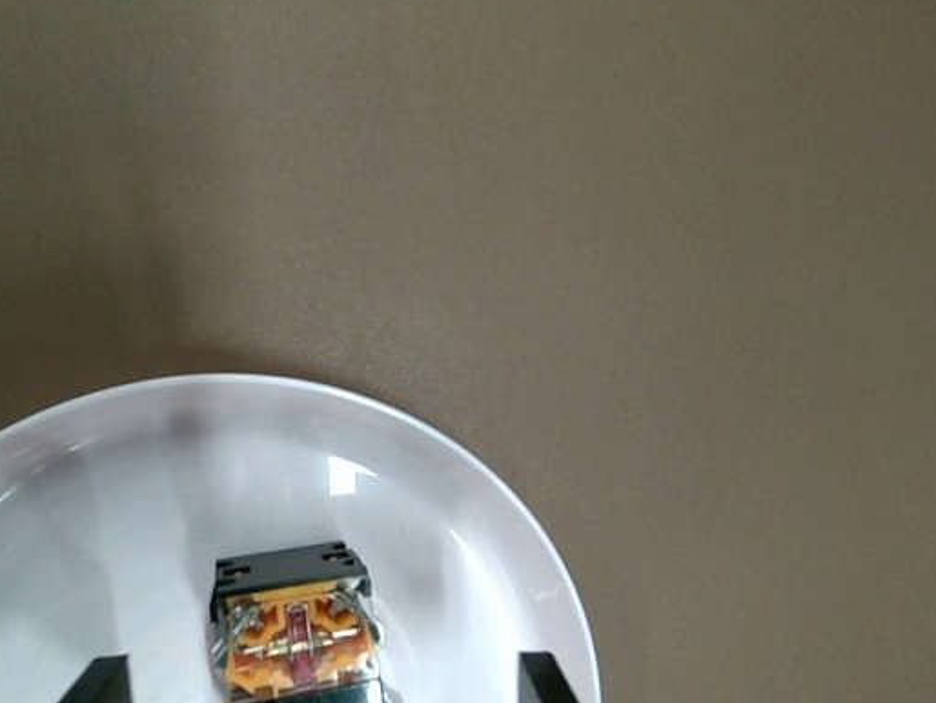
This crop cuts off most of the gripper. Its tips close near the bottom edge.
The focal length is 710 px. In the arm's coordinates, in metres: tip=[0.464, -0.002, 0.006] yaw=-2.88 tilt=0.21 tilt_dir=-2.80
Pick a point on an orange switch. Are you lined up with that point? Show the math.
Orange switch: pixel (297, 645)
Where the gripper would land: (324, 672)
Offset right in the picture: about -0.008 m
Offset up in the picture: about 0.013 m
Picture right, in the arm's axes = (cos(yaw), sin(yaw)) = (cos(-2.88), sin(-2.88)) = (-0.966, -0.259)
Picture up, in the arm's axes = (-sin(yaw), cos(yaw)) = (0.259, -0.966)
Move = offset right * picture right + offset up * picture up = -0.008 * (-0.966, -0.259) + 0.013 * (0.259, -0.966) = (0.011, -0.010) m
Target = tip + move = (0.464, -0.002) + (0.011, -0.010) = (0.475, -0.012) m
Distance to move = sqrt(0.011^2 + (-0.010)^2) = 0.015 m
Lined up (within 0.02 m)? 0.015 < 0.02, so yes
